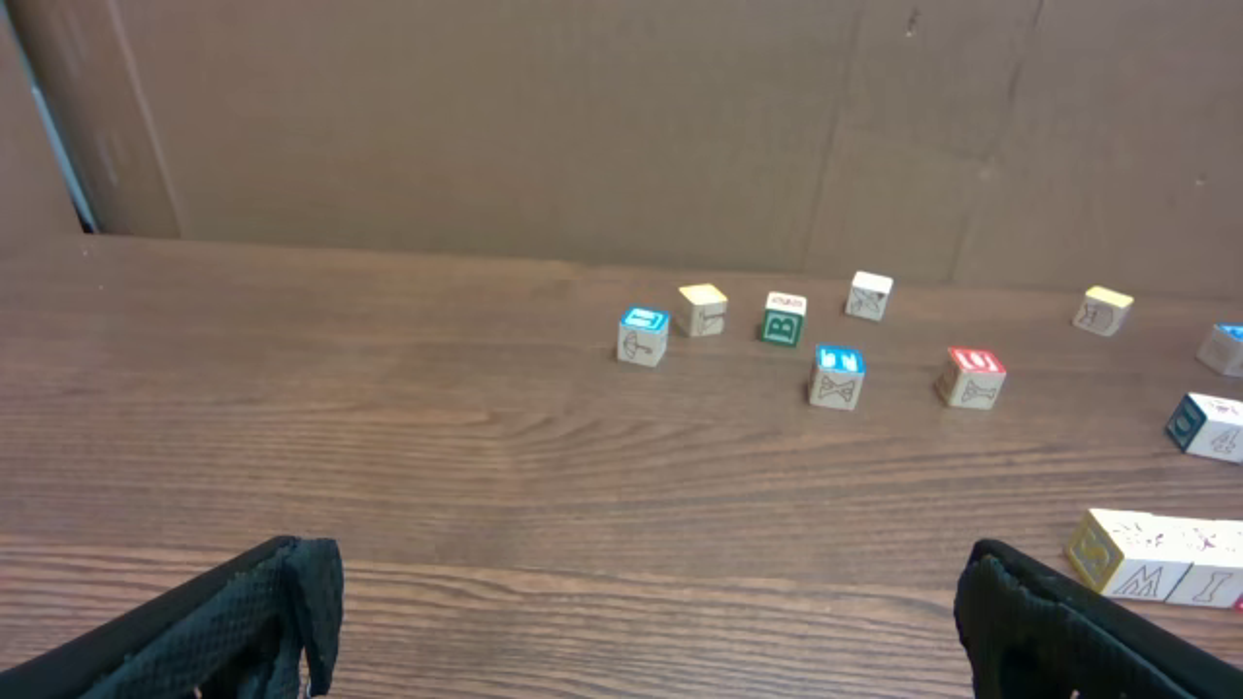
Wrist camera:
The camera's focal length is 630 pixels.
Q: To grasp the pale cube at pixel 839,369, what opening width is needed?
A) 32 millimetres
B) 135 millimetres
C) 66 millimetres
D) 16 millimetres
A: A
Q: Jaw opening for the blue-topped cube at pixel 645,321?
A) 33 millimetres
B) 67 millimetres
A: A
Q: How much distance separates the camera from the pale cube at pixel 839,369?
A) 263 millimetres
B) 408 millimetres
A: B
